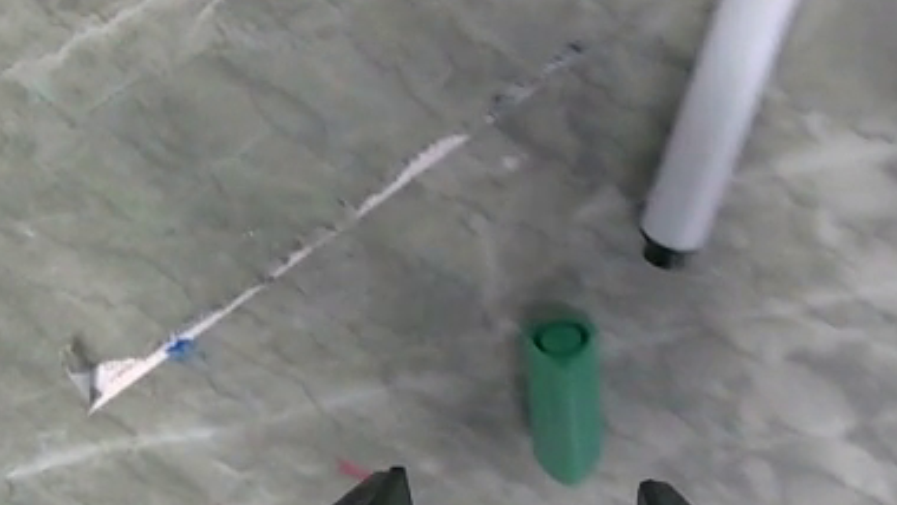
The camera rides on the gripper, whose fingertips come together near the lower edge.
How far ahead along the tool axis is the green cap from the TCP in centimeters?
=> Something like 2.0cm.
how much do we shift the wrist sideways to center the fingers on the green cap
Use centimeters.
=> Around 0.7cm to the right.
